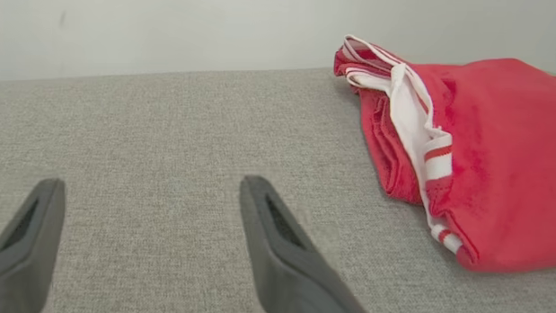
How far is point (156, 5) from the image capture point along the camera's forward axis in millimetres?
479

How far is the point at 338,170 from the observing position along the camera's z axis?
25.4 centimetres

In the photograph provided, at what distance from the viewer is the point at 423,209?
0.775 ft

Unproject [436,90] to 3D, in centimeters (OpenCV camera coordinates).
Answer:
(8.7, -3.7, 28.0)

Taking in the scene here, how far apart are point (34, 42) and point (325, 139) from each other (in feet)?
1.258

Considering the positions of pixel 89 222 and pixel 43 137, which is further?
pixel 43 137

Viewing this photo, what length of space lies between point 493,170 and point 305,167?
0.279 ft

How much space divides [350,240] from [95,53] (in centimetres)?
40.7

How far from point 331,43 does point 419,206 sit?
34.3 centimetres

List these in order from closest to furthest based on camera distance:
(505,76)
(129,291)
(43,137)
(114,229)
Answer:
(129,291) → (114,229) → (43,137) → (505,76)

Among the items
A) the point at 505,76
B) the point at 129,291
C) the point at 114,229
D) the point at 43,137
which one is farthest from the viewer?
the point at 505,76

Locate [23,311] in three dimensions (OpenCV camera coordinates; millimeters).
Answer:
(-47, 29, 73)

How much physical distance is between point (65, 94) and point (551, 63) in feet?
1.843

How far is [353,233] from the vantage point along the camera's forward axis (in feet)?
0.704

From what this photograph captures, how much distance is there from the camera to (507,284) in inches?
8.01

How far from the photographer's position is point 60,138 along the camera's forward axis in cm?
25.1

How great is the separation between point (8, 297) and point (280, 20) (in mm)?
484

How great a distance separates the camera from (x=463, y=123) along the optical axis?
259mm

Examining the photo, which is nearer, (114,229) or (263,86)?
(114,229)

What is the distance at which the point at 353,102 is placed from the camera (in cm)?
33.2

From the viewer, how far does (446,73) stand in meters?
0.308

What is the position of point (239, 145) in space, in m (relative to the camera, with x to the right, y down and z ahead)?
(-0.023, -0.007, 0.264)

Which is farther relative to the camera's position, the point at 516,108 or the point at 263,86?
the point at 263,86
